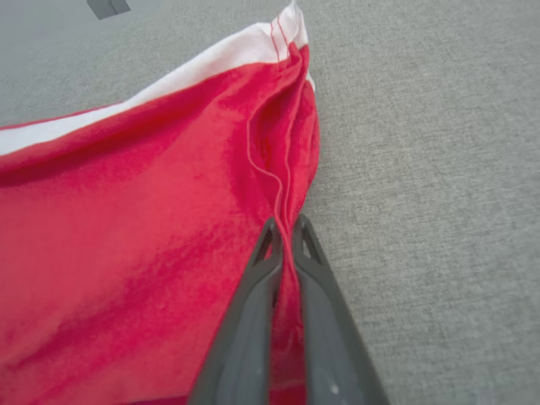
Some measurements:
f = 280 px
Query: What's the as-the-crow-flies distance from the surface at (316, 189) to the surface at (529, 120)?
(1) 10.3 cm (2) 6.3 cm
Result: (1)
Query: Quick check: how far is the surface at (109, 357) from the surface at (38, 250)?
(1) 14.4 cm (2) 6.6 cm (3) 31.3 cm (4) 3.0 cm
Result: (2)
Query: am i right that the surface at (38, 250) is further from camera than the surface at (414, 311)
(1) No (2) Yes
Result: (2)
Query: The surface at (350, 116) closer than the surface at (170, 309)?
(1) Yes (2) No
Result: (2)
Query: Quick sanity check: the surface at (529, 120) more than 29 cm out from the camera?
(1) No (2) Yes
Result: (1)
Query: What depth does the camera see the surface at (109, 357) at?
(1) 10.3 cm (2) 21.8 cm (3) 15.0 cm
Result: (1)
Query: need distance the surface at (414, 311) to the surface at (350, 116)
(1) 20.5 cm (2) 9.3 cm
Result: (2)
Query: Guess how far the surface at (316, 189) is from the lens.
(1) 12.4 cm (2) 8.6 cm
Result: (1)
